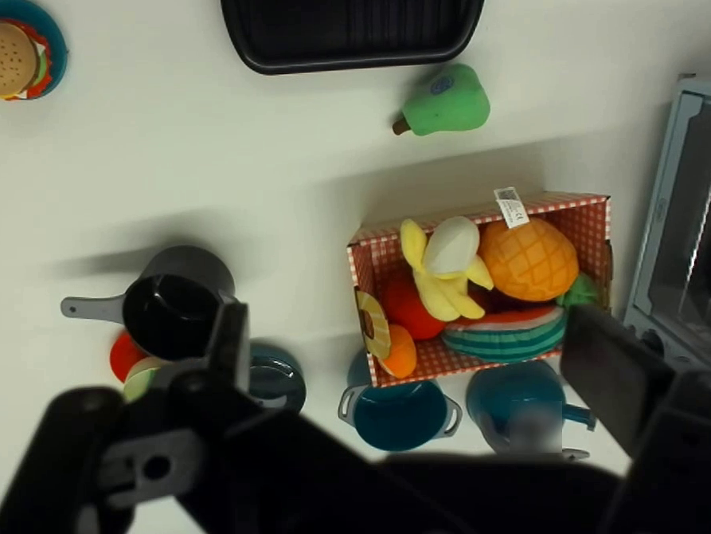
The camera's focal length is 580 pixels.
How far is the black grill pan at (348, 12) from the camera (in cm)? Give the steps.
Real span ≈ 25.4 cm
Opposite edges: (224, 17), (479, 17)
Span in pixels = 479 - 224 = 255 px
Depth = focal length * real span / span in pixels = 580 * 25.4 / 255 = 57.8 cm
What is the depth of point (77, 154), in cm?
64.1
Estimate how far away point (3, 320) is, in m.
0.72
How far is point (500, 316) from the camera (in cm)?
63.2
